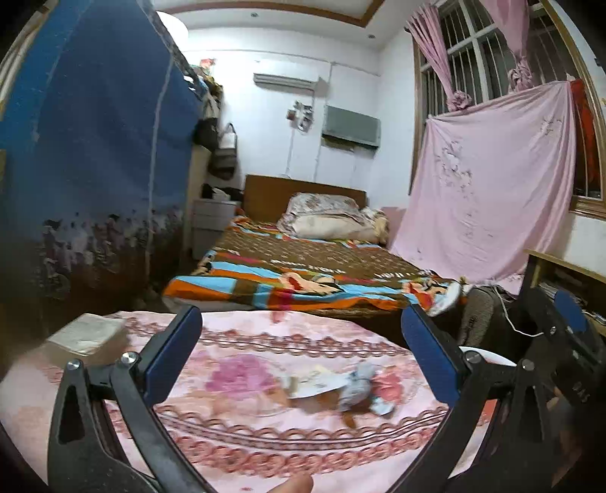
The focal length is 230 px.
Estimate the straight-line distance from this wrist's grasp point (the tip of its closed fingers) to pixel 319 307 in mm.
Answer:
606

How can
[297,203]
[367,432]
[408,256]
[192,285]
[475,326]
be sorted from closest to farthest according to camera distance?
[367,432], [192,285], [475,326], [408,256], [297,203]

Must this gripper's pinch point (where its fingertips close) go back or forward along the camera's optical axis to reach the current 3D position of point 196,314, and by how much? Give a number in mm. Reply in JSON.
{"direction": "back", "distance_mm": 30}

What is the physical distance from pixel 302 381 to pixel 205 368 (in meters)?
0.120

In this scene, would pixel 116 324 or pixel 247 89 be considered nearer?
pixel 116 324

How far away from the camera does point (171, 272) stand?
1.533 m

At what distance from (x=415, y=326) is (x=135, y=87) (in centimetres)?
121.2

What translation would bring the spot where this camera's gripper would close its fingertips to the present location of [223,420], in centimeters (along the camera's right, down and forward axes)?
(-7.2, 13.6, 3.4)

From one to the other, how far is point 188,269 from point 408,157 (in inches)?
87.99

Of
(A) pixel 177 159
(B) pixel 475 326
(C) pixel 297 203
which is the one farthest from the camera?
(C) pixel 297 203

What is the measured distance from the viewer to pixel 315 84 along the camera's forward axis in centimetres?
233.8

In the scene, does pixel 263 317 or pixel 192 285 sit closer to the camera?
pixel 263 317

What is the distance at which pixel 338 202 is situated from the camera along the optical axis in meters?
2.242

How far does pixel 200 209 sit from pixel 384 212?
185.8 centimetres

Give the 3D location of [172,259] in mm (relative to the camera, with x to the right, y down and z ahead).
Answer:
(-933, 135, 1536)

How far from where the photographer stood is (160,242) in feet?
4.198

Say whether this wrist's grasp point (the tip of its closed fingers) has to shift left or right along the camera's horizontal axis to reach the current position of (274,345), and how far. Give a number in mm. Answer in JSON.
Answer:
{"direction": "left", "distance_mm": 34}

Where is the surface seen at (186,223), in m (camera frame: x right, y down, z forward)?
(-1.009, -0.161, 1.908)

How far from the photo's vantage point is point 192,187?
198.2 centimetres

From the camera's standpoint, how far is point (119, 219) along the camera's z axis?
0.797m

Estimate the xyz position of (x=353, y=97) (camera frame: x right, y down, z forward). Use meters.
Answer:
(0.704, -1.851, 2.522)

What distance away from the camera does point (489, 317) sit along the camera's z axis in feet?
2.102

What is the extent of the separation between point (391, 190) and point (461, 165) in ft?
3.275

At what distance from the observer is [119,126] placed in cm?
65.8

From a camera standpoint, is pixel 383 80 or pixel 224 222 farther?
pixel 383 80

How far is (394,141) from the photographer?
2.208m

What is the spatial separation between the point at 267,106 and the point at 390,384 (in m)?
2.861
